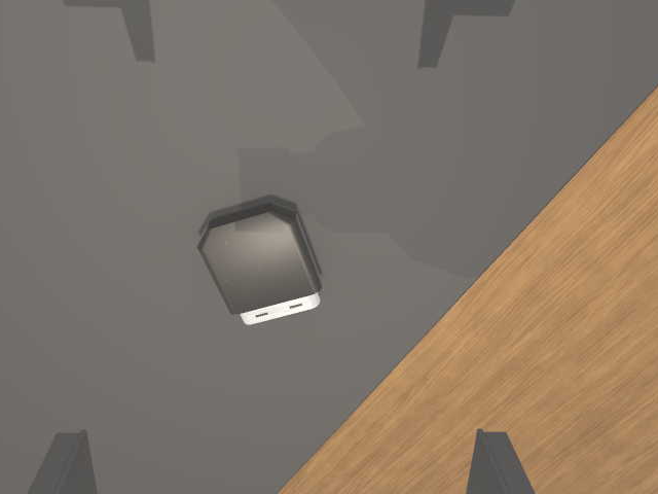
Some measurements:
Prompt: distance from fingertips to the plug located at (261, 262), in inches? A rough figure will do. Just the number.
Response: 5

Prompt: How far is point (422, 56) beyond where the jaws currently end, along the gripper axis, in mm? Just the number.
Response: 119

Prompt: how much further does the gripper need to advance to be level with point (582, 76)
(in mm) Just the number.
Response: 119

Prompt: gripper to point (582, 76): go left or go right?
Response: right

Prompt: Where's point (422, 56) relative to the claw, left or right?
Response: right

